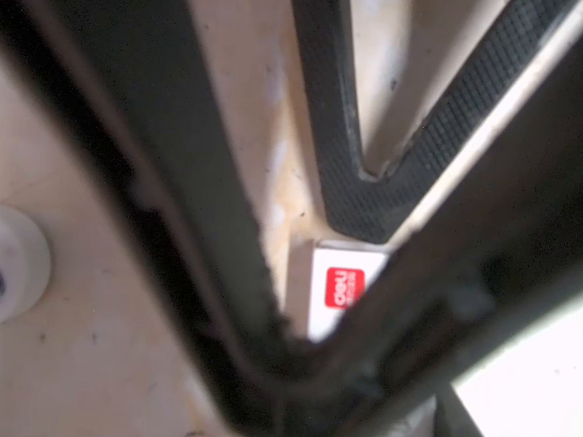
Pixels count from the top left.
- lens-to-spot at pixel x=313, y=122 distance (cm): 8.1
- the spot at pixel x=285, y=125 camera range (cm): 9.7
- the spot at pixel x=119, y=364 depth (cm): 11.0
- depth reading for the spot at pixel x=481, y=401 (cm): 9.5
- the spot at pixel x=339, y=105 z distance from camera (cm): 7.8
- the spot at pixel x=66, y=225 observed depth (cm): 10.9
